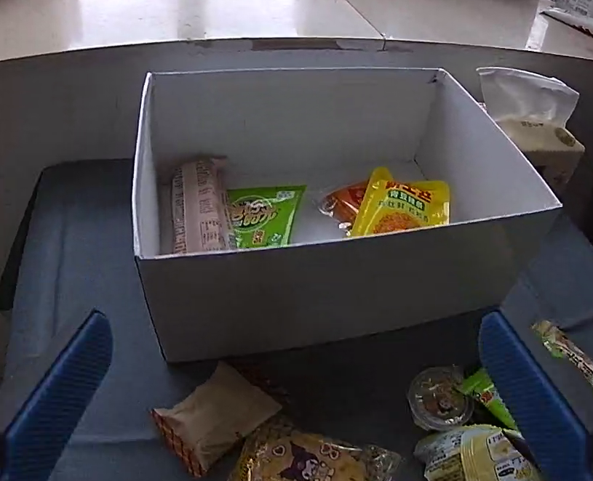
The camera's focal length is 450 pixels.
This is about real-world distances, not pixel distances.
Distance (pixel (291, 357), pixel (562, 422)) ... 26.4 cm
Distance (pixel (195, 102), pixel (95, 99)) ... 11.3 cm
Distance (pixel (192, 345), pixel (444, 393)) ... 17.3 cm
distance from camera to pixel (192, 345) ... 29.5 cm
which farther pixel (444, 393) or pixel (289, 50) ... pixel (289, 50)
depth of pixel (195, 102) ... 37.8 cm
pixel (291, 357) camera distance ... 32.3 cm
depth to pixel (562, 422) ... 7.0 cm
